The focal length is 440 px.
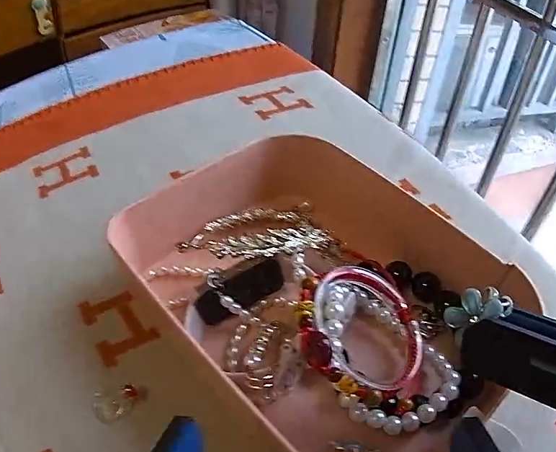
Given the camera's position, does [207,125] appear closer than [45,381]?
No

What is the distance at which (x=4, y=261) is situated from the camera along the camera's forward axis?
0.243 meters

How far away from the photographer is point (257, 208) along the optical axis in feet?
0.875

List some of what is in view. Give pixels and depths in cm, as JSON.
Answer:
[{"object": "pink tray", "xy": [151, 249], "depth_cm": 22.7}]

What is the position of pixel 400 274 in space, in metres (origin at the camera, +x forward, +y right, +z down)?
(0.219, 0.062, 0.024)

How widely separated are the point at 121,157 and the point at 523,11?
1.852ft

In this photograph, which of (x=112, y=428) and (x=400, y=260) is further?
(x=400, y=260)

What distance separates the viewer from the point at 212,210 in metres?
0.246

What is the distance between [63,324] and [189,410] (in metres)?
0.087

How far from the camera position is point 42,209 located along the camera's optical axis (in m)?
0.273

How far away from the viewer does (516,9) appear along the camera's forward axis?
524 mm

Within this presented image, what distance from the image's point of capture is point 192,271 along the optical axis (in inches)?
9.03

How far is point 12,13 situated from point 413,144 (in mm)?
871

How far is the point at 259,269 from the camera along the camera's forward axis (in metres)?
0.202

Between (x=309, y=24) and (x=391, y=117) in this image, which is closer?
(x=309, y=24)

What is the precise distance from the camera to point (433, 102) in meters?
0.866

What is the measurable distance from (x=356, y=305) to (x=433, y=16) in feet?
2.228

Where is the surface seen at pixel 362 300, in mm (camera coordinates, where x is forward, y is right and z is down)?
(210, 41, 36)
